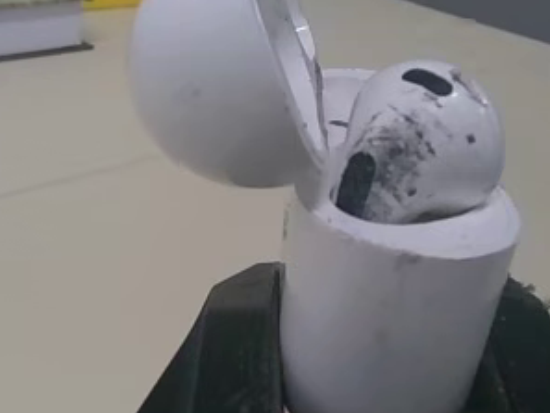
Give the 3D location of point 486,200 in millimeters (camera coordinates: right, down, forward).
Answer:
(19, -1, 67)

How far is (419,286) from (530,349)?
0.053 ft

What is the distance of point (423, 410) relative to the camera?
0.223 ft

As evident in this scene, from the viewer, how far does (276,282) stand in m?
0.081

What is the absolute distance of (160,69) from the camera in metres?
0.062

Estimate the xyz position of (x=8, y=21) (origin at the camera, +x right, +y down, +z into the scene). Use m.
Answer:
(-0.157, -0.109, 0.436)

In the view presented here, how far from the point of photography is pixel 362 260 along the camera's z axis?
6.1 cm

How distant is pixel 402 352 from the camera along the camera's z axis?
0.064 m

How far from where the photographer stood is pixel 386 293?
61 mm

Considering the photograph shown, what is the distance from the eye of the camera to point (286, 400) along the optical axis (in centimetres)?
7.5

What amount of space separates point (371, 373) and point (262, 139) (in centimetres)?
2.3

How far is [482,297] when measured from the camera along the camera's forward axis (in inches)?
2.52

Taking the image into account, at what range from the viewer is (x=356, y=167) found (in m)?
0.062

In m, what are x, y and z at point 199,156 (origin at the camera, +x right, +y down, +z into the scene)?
(-0.007, -0.004, 0.065)
